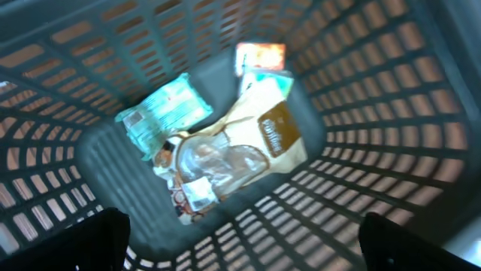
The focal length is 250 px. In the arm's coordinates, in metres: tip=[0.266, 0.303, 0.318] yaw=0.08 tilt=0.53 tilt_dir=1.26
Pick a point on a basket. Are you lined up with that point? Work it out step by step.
Basket: pixel (383, 102)
Going straight down, the gripper lands at: (201, 165)
Gap right in the picture ≈ 0.206 m
Gap up in the picture ≈ 0.082 m
Picture right, in the arm's axes = (cos(yaw), sin(yaw)) = (cos(0.08), sin(0.08)) = (0.997, 0.080)
Picture up, in the arm's axes = (-sin(yaw), cos(yaw)) = (-0.080, 0.997)
Move = gap right * picture right + gap up * picture up = 0.206 * (0.997, 0.080) + 0.082 * (-0.080, 0.997) = (0.199, 0.098) m
Goal = tip + move = (0.266, 0.303) + (0.199, 0.098) = (0.465, 0.401) m
Distance to move = sqrt(0.199^2 + 0.098^2) = 0.222 m
Lined up (within 0.02 m)? 0.222 >= 0.02, so no
